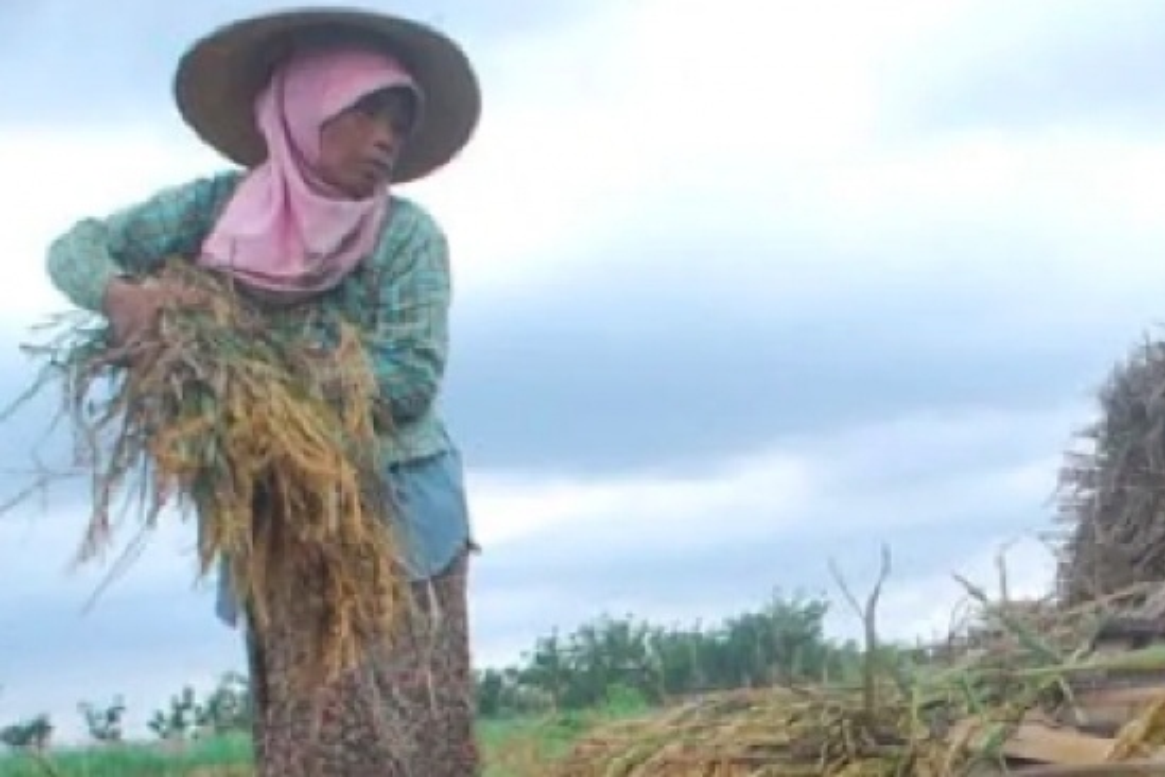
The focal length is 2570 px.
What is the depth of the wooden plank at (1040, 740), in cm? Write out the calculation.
Opposite edges: (952, 728), (1106, 756)
Physical size: about 14.2 cm
Apparent size = sqrt((1106 - 952)^2 + (756 - 728)^2) = 157 px
Distance from the camera = focal length * physical size / apparent size = 2570 * 14.2 / 157 = 232.4 cm
